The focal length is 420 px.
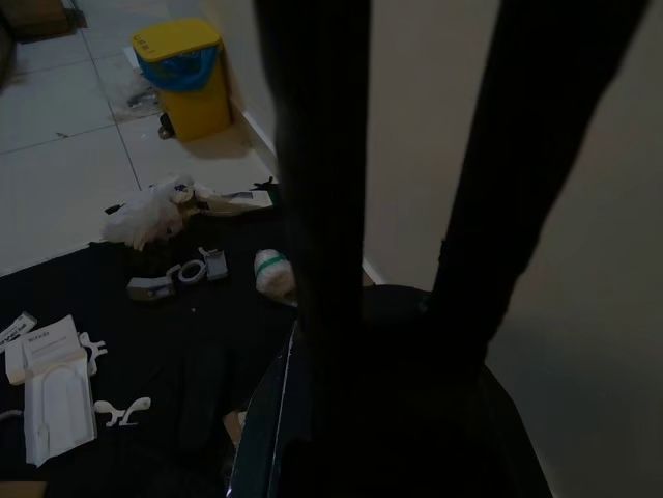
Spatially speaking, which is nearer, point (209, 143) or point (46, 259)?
point (46, 259)

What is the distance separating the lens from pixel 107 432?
65.4cm

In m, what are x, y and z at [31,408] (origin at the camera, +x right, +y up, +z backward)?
(-0.481, -0.262, -0.673)

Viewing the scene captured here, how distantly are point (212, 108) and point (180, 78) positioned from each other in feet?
0.41

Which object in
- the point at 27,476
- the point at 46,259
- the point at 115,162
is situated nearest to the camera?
the point at 27,476

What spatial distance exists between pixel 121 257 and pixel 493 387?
3.092 feet

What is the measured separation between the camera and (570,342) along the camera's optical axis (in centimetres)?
41.9

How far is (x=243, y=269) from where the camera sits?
2.841ft

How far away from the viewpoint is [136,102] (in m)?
1.29

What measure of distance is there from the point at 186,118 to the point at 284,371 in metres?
1.19

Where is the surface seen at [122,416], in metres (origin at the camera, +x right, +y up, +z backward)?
(-0.335, -0.274, -0.669)

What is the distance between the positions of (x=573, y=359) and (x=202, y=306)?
2.041 feet

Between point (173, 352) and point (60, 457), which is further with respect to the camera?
point (173, 352)

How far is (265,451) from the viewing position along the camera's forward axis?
0.221ft

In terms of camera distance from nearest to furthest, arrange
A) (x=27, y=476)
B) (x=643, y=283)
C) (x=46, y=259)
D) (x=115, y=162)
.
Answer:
(x=643, y=283) < (x=27, y=476) < (x=46, y=259) < (x=115, y=162)

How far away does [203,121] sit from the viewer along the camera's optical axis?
1.17 m

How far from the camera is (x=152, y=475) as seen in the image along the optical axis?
605mm

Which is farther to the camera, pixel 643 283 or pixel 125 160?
pixel 125 160

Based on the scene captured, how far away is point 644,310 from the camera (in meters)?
0.34

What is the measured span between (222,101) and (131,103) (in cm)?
33.9

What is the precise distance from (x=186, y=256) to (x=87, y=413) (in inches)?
13.16

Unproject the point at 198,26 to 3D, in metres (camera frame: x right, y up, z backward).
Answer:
(-0.351, 0.556, -1.093)

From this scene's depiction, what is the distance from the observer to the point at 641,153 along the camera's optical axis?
0.979ft
